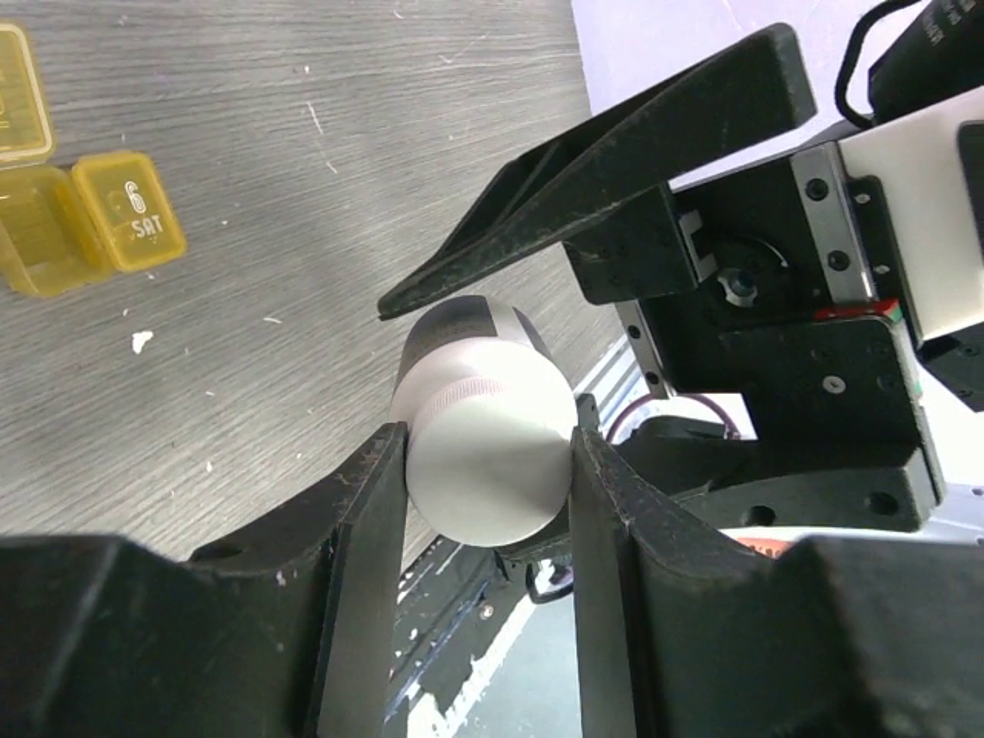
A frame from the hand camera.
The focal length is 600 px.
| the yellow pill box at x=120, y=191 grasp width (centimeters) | 2.8 |
